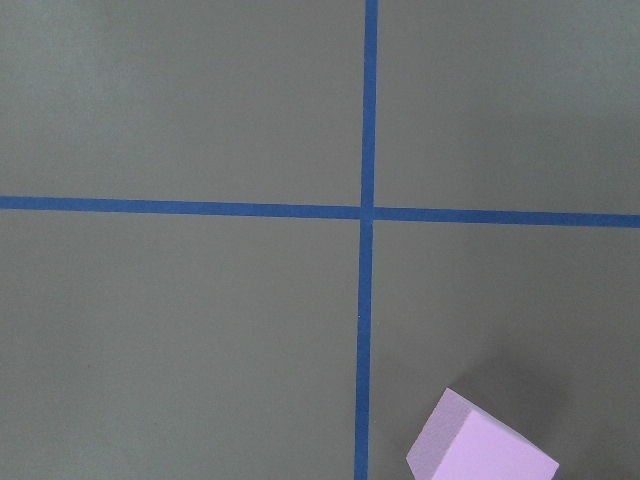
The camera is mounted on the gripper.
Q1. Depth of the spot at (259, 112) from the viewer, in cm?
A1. about 36.8 centimeters

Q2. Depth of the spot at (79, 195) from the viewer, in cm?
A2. about 36.5 centimeters

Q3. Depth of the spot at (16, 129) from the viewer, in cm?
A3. about 37.0 centimeters

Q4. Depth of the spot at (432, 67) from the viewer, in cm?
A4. about 36.9 centimeters

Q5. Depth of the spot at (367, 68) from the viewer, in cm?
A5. about 36.9 centimeters

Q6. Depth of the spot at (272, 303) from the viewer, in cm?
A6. about 35.5 centimeters

